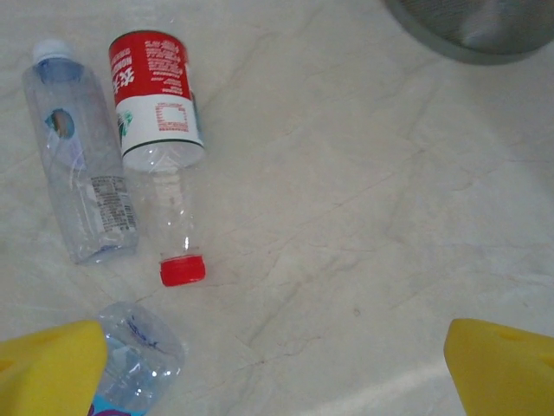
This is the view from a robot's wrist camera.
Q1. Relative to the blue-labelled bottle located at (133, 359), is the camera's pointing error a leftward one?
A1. No.

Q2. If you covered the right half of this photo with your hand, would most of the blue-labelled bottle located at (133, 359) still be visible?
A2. Yes.

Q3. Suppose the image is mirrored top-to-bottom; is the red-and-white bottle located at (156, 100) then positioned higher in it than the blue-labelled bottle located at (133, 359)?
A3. No.

